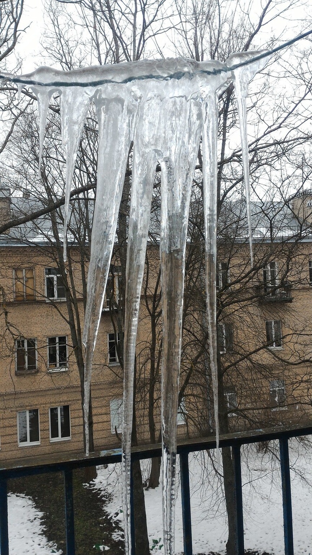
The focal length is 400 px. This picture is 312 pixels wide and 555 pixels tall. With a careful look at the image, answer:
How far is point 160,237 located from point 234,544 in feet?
27.6

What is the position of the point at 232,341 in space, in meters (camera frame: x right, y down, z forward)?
(1.64, 1.37, 8.49)

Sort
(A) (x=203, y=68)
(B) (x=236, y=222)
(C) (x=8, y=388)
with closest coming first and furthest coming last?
(A) (x=203, y=68) < (B) (x=236, y=222) < (C) (x=8, y=388)

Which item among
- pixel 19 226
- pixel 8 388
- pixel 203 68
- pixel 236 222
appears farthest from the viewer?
pixel 8 388

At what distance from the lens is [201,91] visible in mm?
1144

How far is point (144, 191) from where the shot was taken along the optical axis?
45.3 inches

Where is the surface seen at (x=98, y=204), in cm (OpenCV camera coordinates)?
(-17, -21, 117)

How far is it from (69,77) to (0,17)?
16.1 ft

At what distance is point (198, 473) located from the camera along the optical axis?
12.5m

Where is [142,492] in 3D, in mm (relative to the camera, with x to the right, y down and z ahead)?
(-260, 4236, 7840)

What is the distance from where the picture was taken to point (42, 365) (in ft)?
44.2

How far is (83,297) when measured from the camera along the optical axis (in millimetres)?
9930

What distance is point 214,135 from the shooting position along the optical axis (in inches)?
45.4

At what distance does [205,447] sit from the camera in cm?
128

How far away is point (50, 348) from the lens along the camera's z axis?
13859 millimetres

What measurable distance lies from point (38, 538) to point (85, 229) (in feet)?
24.1

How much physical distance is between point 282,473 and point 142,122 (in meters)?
1.25

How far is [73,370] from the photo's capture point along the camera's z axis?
13805mm

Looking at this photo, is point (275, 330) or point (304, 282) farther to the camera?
point (275, 330)

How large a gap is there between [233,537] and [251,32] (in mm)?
8696

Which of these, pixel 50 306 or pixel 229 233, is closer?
pixel 229 233

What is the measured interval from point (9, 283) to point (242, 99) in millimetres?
12394
